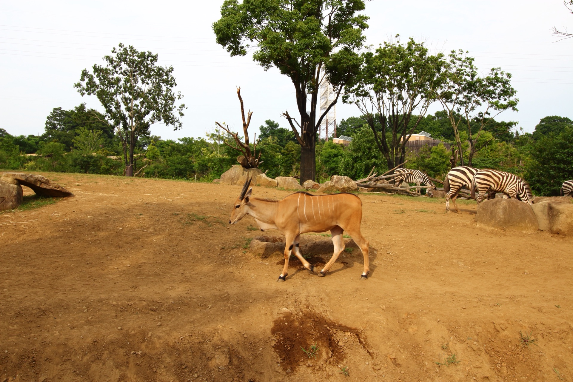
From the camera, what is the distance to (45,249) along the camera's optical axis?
24.9 feet

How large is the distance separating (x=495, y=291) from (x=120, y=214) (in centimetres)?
855

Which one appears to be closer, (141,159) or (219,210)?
(219,210)

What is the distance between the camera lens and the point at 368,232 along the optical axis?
32.3 feet

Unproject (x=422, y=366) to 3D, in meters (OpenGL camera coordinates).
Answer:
(1.75, -2.25, -4.90)

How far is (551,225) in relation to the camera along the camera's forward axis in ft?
31.3

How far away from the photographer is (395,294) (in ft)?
19.9

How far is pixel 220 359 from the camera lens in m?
4.75

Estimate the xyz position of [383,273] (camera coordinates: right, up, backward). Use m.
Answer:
(1.82, -1.56, -7.19)

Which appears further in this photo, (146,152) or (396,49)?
(146,152)

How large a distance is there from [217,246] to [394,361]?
470cm

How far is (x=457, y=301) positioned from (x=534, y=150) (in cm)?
1785

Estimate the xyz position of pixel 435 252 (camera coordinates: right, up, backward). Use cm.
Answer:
(314, -131, -807)

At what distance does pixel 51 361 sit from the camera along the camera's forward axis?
4.25m

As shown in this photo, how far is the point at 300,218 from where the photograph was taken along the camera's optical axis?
7020mm

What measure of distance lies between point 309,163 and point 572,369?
56.0ft

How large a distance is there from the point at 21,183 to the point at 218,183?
9.75 meters

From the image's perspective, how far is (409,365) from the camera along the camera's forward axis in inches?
194

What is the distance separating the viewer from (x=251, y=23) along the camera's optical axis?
19.2 meters

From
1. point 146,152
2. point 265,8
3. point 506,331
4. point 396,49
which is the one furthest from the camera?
point 146,152

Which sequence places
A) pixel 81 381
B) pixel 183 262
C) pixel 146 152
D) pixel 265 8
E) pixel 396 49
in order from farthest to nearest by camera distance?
pixel 146 152 > pixel 396 49 > pixel 265 8 > pixel 183 262 > pixel 81 381

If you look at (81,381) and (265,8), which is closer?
(81,381)

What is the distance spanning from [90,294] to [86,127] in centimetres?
3427
